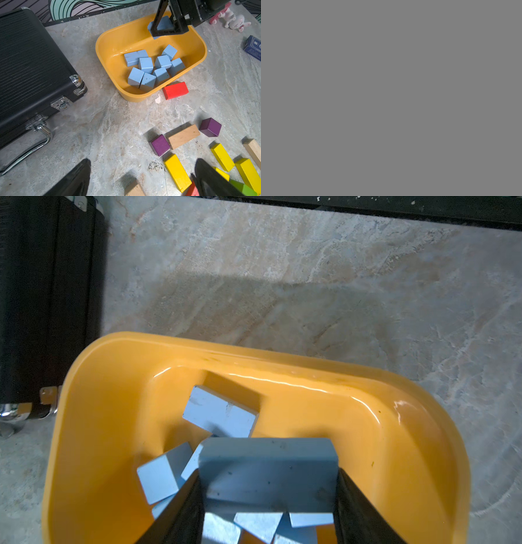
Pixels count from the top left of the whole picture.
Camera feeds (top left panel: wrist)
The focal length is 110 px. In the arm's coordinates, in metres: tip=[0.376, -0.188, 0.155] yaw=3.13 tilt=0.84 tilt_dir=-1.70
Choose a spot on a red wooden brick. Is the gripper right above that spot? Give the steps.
Red wooden brick: at (175, 90)
Where the gripper would land: (133, 151)
Error right in the picture ≈ 0.101 m
Error up in the picture ≈ 0.133 m
Picture right, in the arm's axes = (cos(yaw), sin(yaw)) = (cos(3.13), sin(3.13)) = (-1.000, 0.012)
Picture up, in the arm's axes = (-sin(yaw), cos(yaw)) = (-0.012, -1.000)
Move = error right × picture right + error up × picture up = 0.101 × (-1.000, 0.012) + 0.133 × (-0.012, -1.000) = (-0.103, -0.132) m
New position = tip + move = (0.376, -0.188) + (-0.103, -0.132) = (0.273, -0.320) m
Length of the move = √((-0.103)² + (-0.132)²) = 0.167 m
Lined up (within 0.02 m)? 0.167 ≥ 0.02, so no
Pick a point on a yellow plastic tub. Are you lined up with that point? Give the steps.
Yellow plastic tub: at (106, 50)
Where the gripper would land: (133, 151)
Error right in the picture ≈ -0.073 m
Error up in the picture ≈ 0.213 m
Picture right, in the arm's axes = (cos(yaw), sin(yaw)) = (cos(3.13), sin(3.13)) = (-1.000, 0.012)
Picture up, in the arm's axes = (-sin(yaw), cos(yaw)) = (-0.012, -1.000)
Move = error right × picture right + error up × picture up = -0.073 × (-1.000, 0.012) + 0.213 × (-0.012, -1.000) = (0.070, -0.214) m
New position = tip + move = (0.376, -0.188) + (0.070, -0.214) = (0.446, -0.402) m
Length of the move = √(0.070² + (-0.214)²) = 0.225 m
Lined up (within 0.02 m)? 0.225 ≥ 0.02, so no
